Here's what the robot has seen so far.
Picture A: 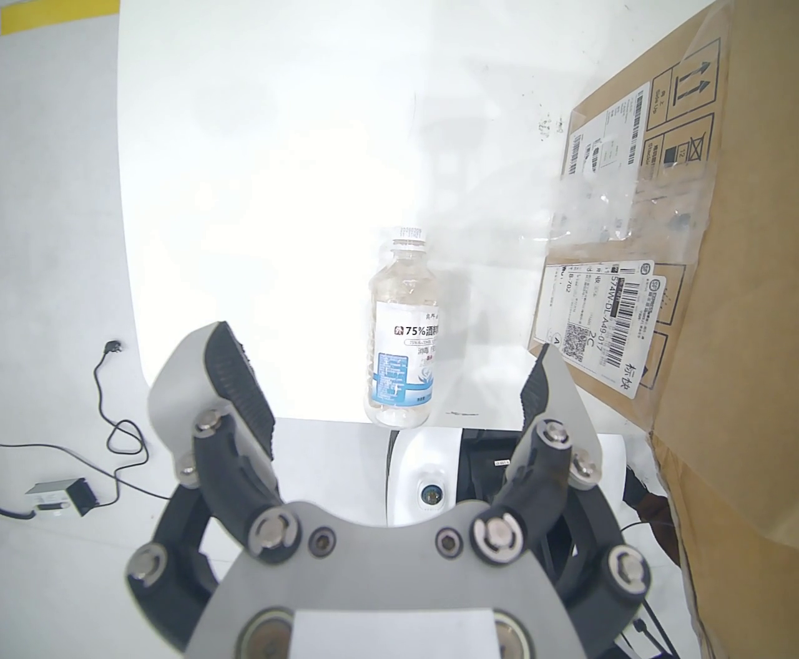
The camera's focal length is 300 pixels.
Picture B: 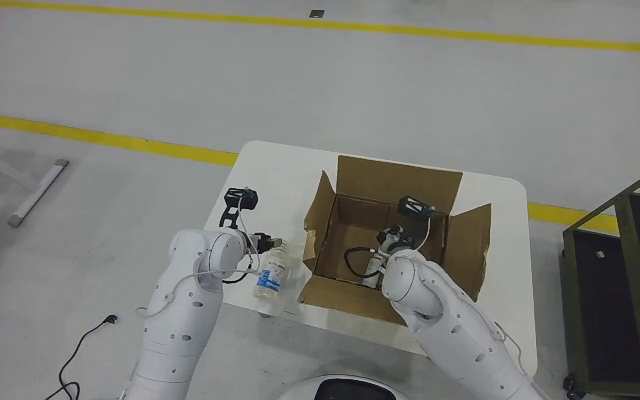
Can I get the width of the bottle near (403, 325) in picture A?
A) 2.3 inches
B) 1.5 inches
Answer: A
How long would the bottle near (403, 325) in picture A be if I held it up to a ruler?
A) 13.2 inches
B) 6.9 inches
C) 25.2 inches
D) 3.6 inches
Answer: B
